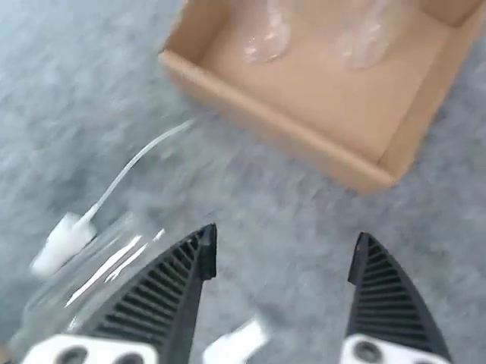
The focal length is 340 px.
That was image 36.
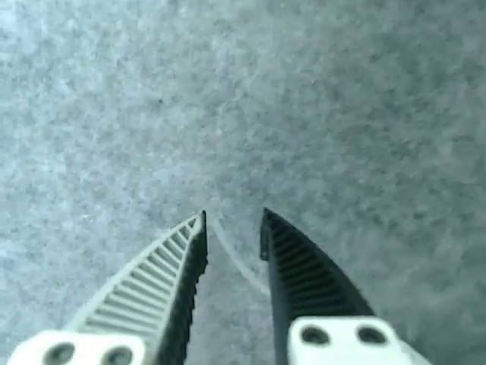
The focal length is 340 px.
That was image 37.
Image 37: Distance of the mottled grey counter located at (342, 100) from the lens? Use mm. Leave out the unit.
138
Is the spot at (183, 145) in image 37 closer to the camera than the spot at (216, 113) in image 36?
yes
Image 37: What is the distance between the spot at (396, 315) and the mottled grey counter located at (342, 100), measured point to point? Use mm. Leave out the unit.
98
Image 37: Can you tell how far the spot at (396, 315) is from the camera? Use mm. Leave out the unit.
154
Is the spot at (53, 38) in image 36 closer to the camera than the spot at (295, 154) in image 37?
no
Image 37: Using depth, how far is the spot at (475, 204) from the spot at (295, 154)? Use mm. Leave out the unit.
77
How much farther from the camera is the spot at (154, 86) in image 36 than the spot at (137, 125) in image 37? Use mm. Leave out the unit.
164
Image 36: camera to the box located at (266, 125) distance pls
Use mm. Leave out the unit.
263
